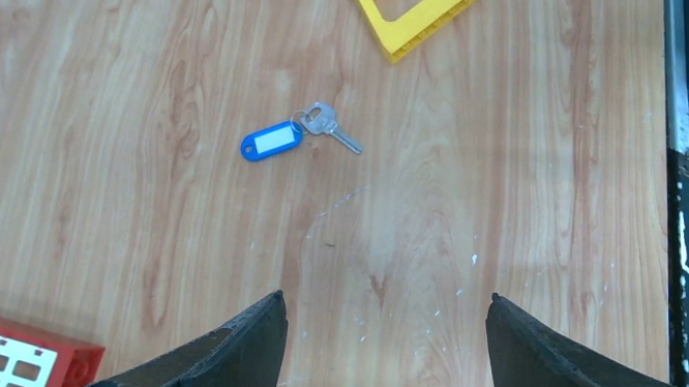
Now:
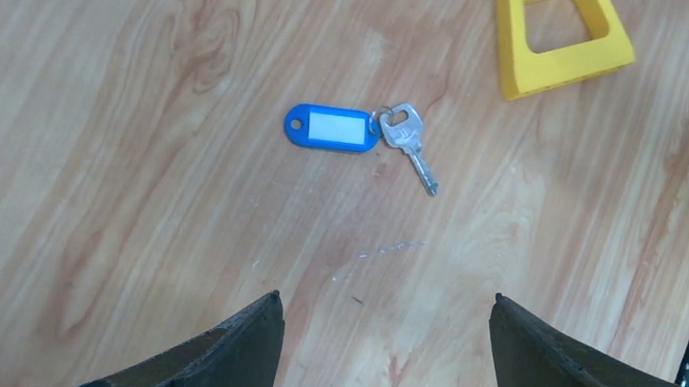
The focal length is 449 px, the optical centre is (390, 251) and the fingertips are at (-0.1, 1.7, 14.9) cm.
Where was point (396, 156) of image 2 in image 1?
[323, 139]
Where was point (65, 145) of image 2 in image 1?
[128, 218]
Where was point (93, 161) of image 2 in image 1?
[144, 221]
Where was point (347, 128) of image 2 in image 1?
[281, 136]
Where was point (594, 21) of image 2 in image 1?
out of view
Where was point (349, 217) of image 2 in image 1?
[304, 192]
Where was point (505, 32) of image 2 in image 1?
[368, 20]
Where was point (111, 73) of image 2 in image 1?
[139, 170]
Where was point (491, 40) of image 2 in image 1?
[364, 31]
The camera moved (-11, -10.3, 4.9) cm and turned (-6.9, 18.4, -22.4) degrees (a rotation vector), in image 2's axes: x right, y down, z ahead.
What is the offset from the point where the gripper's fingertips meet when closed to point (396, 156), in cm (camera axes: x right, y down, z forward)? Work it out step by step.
Same point in image 1: (323, 139)
Lens distortion: small
With the camera's turn undone = (323, 139) rotated by (6.9, -18.4, 22.4) degrees = (228, 17)
Parallax in x = 228 − 396 = -168 px
Pixels from centre = 228 − 390 = -162 px
Depth = (focal length × move right − pixels from centre × move ahead) / parallax = (449 × (-11) − (-162) × 4.9) / (-168) = (-4939 − (-793.8)) / (-168) = -4145.2 / (-168) = 24.7 cm
Right of the camera = (x − centre x) × depth / focal length = (396 − 390) × 24.7 / 449 = 0.3 cm
Down from the camera = (y − centre y) × depth / focal length = (156 − 251) × 24.7 / 449 = -5.2 cm
Offset = (right, down, depth) − fingertips = (0.3, -5.2, 24.7) − (-0.1, 1.7, 14.9) = (0.4, -6.9, 9.8) cm
Is that point where the fingertips would close? no
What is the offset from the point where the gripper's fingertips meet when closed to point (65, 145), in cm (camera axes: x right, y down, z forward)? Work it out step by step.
Same point in image 1: (128, 218)
Lens distortion: small
With the camera's turn undone = (128, 218) rotated by (6.9, -18.4, 22.4) degrees = (-71, -20)
Parallax in y = -20 − 145 = -165 px
Pixels from centre = -20 − 251 = -271 px
Depth = (focal length × move down − pixels from centre × move ahead) / parallax = (449 × (-10.3) − (-271) × 4.9) / (-165) = (-4624.7 − (-1327.9)) / (-165) = -3296.8 / (-165) = 20.0 cm
Right of the camera ≈ -14.7 cm
Down from the camera ≈ -4.8 cm
Offset = (right, down, depth) − fingertips = (-14.7, -4.8, 20.0) − (-0.1, 1.7, 14.9) = (-14.6, -6.5, 5.1) cm
Is that point where the fingertips would close? no
